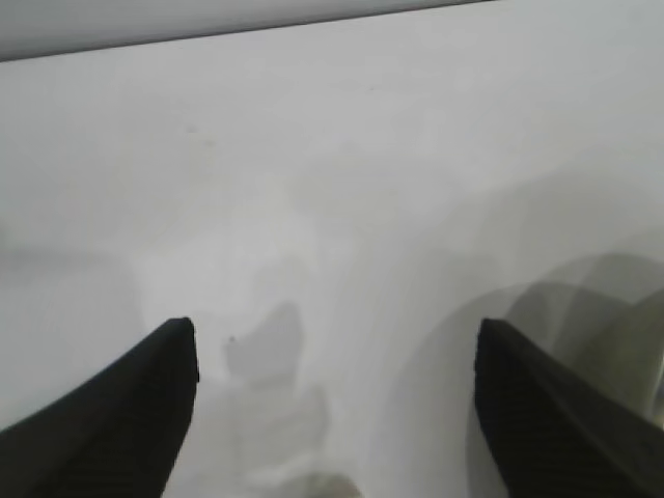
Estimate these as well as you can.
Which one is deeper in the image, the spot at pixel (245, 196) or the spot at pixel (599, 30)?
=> The spot at pixel (599, 30).
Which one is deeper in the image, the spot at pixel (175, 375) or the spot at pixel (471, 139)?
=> The spot at pixel (471, 139).
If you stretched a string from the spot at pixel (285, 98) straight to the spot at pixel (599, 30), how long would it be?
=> Roughly 24.1 centimeters.
